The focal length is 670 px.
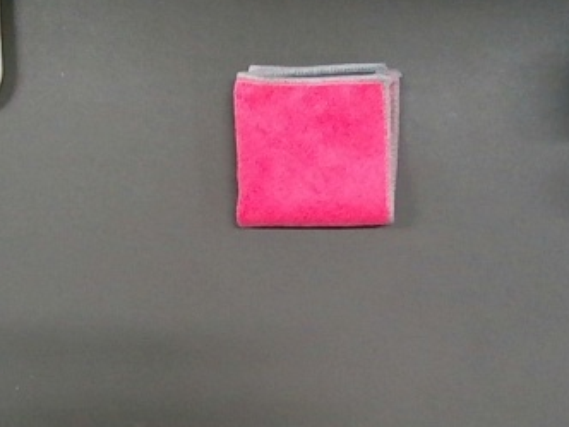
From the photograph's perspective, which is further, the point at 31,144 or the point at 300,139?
the point at 31,144

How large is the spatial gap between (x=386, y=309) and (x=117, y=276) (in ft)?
0.726

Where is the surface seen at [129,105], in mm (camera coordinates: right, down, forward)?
(-123, -84, 534)

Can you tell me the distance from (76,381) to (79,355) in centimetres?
2.3

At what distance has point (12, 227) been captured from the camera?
0.549 metres

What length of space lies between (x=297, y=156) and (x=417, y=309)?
0.153 meters

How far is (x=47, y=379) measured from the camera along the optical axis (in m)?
0.556

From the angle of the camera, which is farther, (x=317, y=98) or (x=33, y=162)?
(x=33, y=162)

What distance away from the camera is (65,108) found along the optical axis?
0.538m

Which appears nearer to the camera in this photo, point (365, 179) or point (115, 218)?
point (365, 179)

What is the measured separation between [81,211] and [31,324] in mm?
108

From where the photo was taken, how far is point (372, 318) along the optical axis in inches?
20.76

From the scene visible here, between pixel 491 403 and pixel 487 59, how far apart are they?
0.881 ft

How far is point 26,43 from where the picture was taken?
53.8 cm

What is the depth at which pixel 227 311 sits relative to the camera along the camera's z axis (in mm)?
537

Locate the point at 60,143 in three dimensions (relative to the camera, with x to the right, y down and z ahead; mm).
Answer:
(-181, -56, 541)

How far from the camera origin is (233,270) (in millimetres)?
535

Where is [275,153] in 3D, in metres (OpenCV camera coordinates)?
(-0.007, -0.044, 0.510)

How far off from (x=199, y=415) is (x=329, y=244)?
18.2cm

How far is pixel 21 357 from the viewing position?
1.826ft

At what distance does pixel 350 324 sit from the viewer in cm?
52.9
